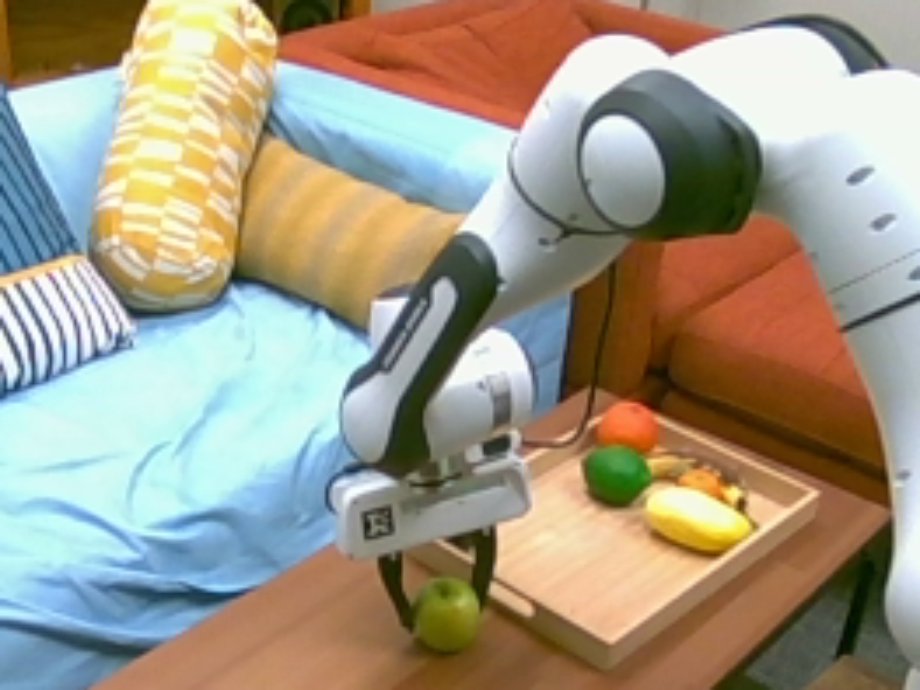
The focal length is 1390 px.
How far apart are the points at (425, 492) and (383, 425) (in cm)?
18.7
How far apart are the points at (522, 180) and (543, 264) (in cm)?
6.2
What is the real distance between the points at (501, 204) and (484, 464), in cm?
35.5
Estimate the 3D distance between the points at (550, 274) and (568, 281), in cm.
2.0
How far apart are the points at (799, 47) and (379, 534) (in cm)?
61.9
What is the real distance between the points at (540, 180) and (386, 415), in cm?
24.2
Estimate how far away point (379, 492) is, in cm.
132.1
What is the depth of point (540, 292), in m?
1.041
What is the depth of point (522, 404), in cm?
120.8
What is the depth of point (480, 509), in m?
1.363
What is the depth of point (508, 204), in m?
1.018
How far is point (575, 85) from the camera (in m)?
0.944
